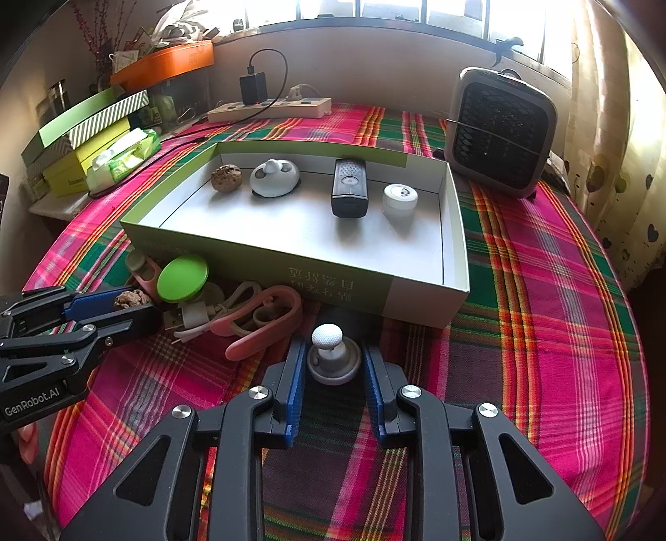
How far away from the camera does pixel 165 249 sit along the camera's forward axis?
15.0cm

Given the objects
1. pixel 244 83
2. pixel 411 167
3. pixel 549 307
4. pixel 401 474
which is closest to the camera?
pixel 401 474

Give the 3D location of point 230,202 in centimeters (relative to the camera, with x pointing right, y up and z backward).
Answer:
(-9.1, 6.9, -21.1)

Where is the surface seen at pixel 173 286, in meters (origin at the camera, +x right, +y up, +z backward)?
(-0.083, -0.004, -0.117)

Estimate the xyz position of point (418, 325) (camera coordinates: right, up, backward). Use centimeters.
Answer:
(4.8, -2.6, -13.6)

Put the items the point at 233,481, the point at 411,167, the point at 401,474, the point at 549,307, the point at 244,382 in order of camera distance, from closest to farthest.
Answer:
1. the point at 233,481
2. the point at 401,474
3. the point at 244,382
4. the point at 549,307
5. the point at 411,167

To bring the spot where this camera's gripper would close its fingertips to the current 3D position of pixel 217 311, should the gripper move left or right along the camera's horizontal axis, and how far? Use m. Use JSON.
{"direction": "left", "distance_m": 0.063}

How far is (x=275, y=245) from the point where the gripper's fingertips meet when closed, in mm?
85

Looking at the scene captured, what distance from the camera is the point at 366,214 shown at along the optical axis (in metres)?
0.195

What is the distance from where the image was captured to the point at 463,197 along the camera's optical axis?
221 millimetres

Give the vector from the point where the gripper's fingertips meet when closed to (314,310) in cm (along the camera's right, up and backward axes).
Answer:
(-1.1, 1.9, -1.4)

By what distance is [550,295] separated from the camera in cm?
14.5

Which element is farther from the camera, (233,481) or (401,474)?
(401,474)

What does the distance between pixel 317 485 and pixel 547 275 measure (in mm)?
221

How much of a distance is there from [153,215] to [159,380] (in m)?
0.145

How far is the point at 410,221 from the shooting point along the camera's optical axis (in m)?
0.189

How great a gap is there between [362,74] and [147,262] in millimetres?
547

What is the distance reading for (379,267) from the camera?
6.33 inches

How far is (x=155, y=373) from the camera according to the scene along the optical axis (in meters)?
0.115

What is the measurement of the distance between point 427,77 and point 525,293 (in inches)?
19.49

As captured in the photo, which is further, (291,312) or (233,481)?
(291,312)

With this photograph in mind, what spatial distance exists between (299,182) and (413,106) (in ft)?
1.363

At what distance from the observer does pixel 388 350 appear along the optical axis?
5.02 inches

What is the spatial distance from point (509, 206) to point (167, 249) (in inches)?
12.36

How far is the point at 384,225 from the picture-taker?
0.186 meters

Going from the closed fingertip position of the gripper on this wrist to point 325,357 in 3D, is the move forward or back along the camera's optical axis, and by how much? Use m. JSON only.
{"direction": "back", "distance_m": 0.025}

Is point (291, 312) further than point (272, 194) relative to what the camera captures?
No
